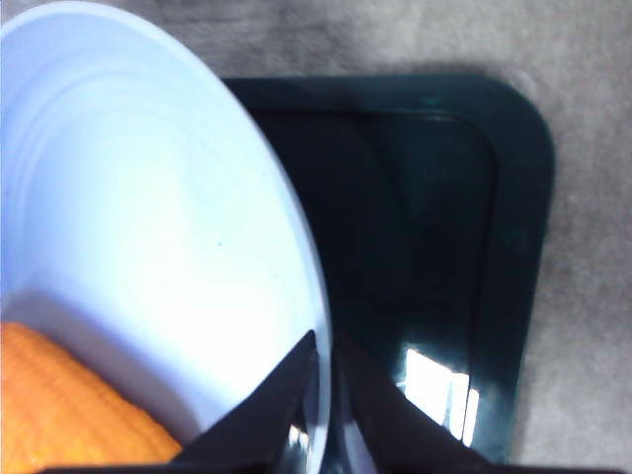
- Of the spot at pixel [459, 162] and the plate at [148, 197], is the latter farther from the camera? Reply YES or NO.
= YES
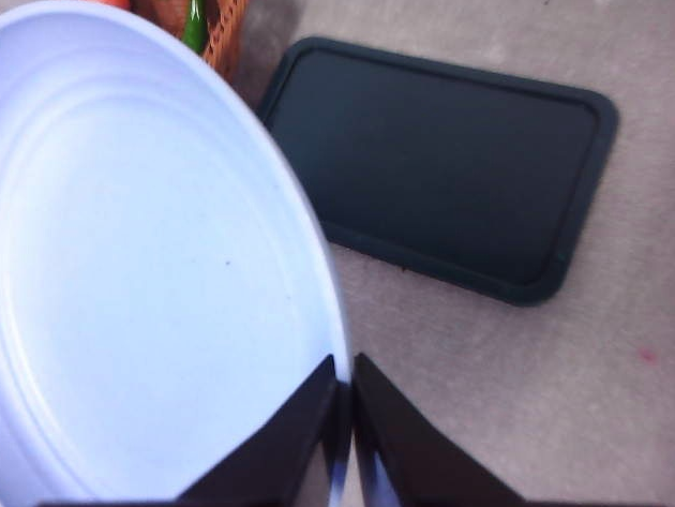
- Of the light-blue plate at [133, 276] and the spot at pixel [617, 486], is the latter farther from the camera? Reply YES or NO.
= YES
